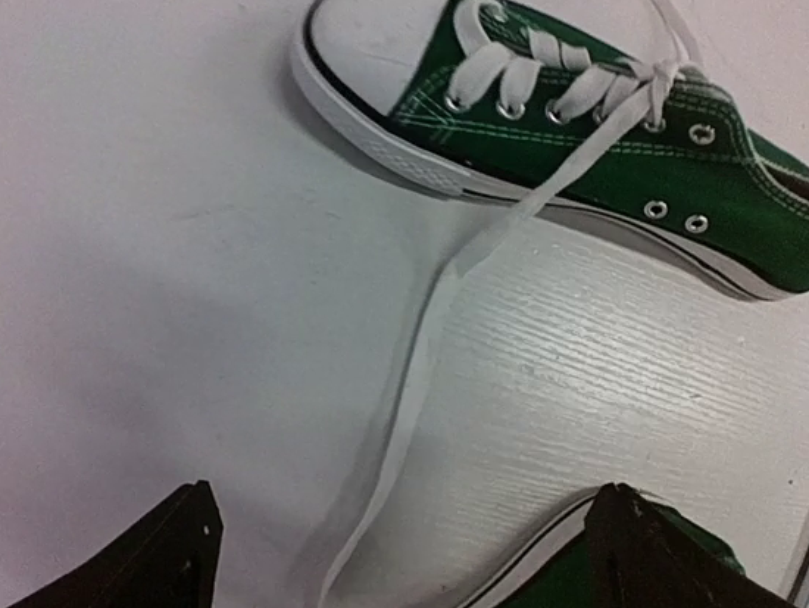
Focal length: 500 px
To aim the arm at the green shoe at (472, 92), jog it 2.0 centimeters to the right and 6.8 centimeters up.
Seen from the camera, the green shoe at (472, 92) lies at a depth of 16.0 centimeters.
